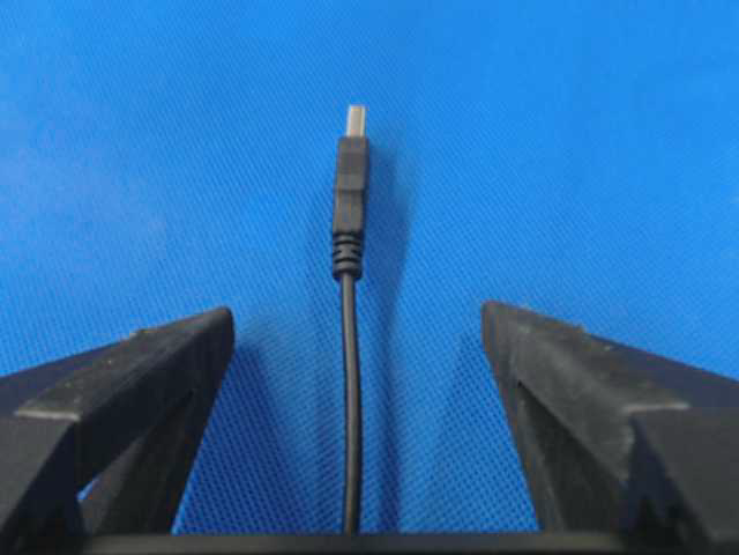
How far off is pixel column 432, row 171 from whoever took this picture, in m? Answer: 0.173
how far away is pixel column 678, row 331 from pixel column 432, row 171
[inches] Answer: 2.5
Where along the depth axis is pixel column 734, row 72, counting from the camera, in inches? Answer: 7.2
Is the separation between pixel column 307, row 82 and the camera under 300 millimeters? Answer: yes
